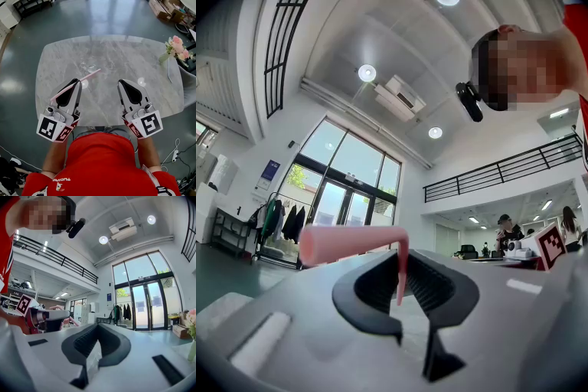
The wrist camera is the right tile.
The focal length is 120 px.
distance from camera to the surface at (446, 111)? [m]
around 3.760 m
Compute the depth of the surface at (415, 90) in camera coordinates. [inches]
around 129.6 in
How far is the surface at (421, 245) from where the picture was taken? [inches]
around 169.2 in
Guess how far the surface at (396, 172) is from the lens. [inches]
around 188.4 in
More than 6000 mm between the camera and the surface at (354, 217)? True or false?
false
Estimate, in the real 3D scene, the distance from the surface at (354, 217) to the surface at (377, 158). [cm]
around 242.1 cm
